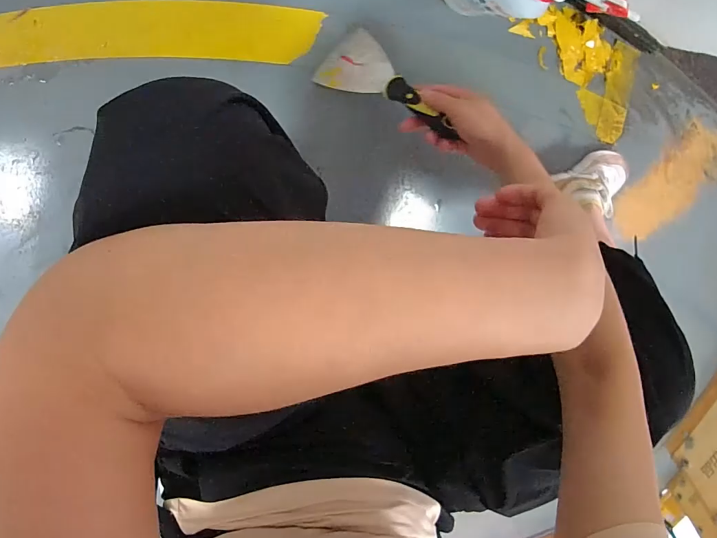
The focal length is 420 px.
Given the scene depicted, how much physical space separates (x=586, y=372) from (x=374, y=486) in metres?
0.20

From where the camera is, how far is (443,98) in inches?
16.77

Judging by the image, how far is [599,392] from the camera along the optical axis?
0.28 meters

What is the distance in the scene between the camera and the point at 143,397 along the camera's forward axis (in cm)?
11.6

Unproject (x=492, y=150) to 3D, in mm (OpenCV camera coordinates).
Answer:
(137, -118, 400)

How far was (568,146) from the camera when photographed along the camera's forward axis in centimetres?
66.7

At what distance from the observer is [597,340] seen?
0.30 m

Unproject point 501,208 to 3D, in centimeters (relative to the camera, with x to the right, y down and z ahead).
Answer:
(10.4, -4.3, 29.1)

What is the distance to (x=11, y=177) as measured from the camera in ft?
1.42

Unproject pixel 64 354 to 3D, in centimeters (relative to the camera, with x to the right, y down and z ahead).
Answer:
(-8.7, 2.6, 10.2)

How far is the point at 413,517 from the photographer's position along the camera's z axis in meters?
0.34

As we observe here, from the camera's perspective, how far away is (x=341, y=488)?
1.029ft

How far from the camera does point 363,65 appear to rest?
1.556 ft
